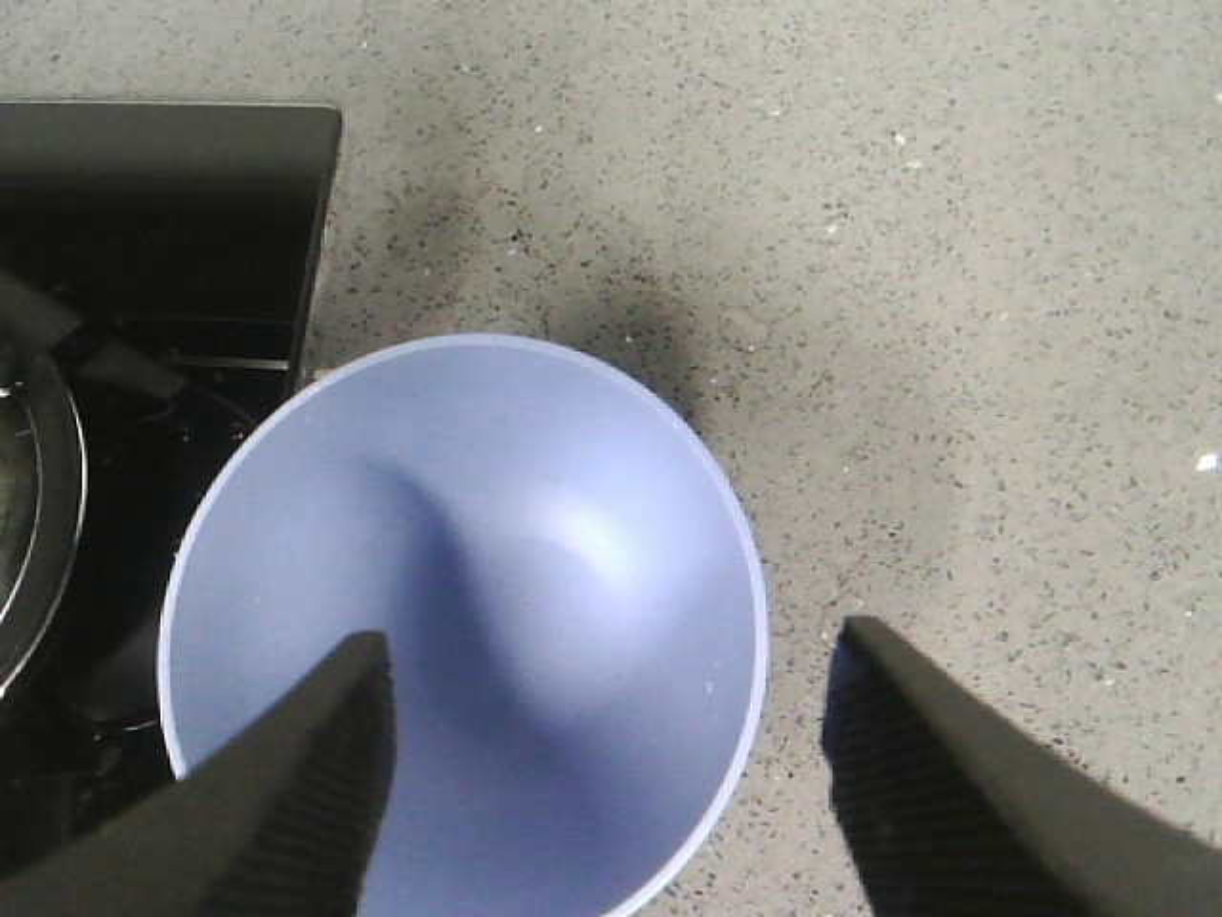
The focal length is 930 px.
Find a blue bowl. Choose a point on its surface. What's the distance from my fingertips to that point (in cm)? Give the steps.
Where the fingertips would meet: pixel (623, 692), depth ≈ 11.7 cm
Blue bowl: pixel (482, 497), depth ≈ 28.0 cm
Forward = object depth - fingertip depth = 28.0 - 11.7 = 16.3 cm
Right of the fingertips ≈ -4.2 cm
Down from the fingertips ≈ -1.4 cm
Total distance = √(forward² + right² + down²) = √(16.3² + (-4.2)² + (-1.4)²) = 16.9 cm
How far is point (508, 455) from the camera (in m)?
0.269
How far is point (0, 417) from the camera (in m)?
0.321
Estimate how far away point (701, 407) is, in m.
0.310
